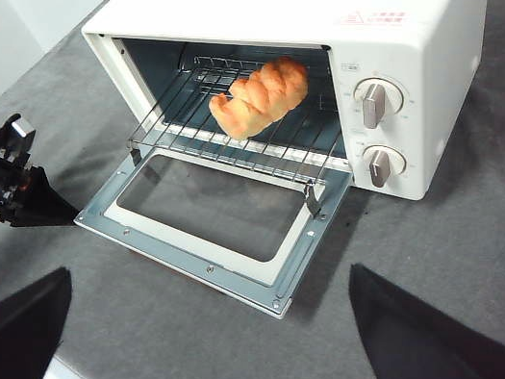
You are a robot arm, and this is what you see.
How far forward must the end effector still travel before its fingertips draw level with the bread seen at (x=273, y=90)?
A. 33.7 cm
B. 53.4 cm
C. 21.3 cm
A
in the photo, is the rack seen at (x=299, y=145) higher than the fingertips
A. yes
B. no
A
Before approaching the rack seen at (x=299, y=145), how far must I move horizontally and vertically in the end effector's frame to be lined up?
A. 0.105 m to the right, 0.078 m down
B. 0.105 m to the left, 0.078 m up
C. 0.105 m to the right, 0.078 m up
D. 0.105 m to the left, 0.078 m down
A
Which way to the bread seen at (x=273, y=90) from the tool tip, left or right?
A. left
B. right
B
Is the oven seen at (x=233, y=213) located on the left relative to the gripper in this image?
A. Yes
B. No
B
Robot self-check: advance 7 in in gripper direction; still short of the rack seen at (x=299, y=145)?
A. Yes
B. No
A
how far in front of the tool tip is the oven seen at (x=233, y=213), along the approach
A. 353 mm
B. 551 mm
A
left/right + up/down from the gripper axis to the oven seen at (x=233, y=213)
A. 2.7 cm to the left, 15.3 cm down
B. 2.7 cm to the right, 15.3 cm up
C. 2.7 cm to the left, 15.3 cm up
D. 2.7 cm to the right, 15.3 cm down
D
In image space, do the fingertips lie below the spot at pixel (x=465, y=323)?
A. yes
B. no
B
